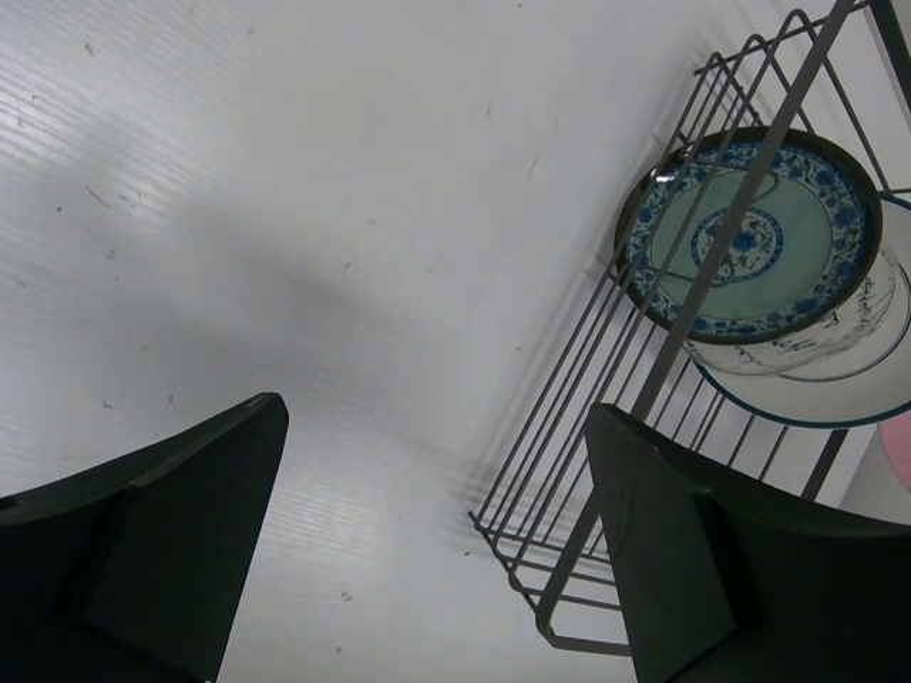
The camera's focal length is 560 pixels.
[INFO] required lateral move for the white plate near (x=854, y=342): right
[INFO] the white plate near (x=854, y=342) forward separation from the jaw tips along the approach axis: 144 mm
